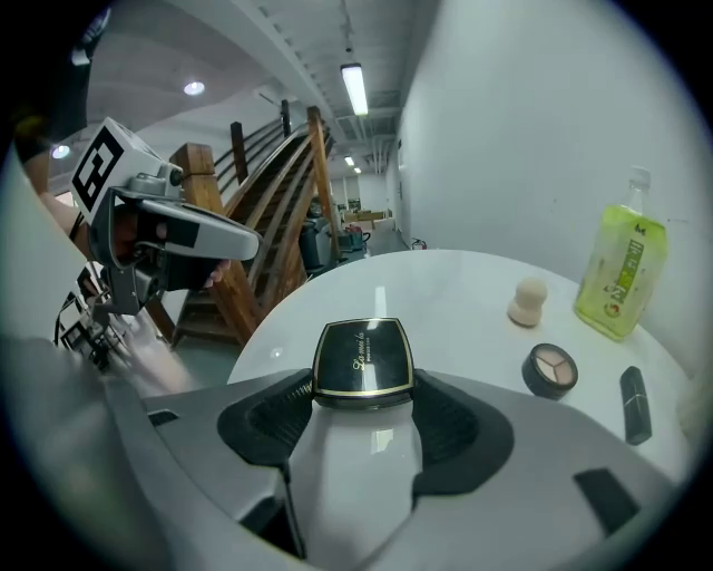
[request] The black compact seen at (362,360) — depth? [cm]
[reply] 10.1 cm
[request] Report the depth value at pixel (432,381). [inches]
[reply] 3.0 in
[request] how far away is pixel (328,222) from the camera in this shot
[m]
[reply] 2.275 m
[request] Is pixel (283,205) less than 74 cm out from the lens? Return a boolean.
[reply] false
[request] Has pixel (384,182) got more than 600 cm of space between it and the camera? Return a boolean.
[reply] false
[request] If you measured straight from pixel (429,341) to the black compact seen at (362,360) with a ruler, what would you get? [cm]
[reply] 9.2 cm
